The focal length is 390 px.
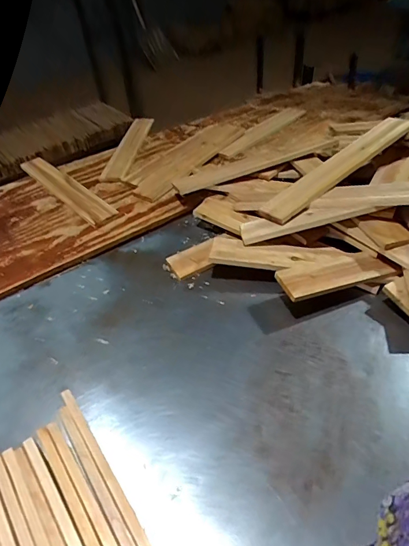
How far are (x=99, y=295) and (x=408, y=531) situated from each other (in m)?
0.68

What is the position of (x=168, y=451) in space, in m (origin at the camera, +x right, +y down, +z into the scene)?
(-0.058, 0.285, 0.621)

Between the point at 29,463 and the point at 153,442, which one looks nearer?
the point at 29,463

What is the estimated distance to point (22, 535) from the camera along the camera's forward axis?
46.8 cm

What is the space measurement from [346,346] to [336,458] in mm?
218

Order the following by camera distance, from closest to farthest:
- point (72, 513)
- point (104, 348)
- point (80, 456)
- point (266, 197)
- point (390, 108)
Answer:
point (72, 513), point (80, 456), point (104, 348), point (266, 197), point (390, 108)

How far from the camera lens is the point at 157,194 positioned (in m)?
1.13

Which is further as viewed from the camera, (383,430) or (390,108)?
(390,108)

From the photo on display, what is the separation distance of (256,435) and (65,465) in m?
0.29

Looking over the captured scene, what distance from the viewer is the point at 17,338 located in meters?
0.78

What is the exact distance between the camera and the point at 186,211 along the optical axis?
1.09 m

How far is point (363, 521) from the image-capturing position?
52.3 cm

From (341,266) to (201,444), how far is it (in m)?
0.46

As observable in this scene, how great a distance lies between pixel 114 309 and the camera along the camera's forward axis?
83.1 cm

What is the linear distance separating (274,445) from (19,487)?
36.8cm

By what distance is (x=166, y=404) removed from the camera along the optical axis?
0.68m

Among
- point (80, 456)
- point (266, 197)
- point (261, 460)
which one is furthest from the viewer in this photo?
point (266, 197)

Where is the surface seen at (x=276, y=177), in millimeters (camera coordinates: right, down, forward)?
(205, -271, 1107)

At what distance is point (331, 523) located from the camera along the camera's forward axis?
0.53 meters

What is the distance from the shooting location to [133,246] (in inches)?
38.83

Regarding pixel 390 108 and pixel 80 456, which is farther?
pixel 390 108

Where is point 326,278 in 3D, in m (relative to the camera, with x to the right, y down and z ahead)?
(0.247, 0.011, 0.785)

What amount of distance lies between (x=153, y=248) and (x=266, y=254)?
11.21 inches
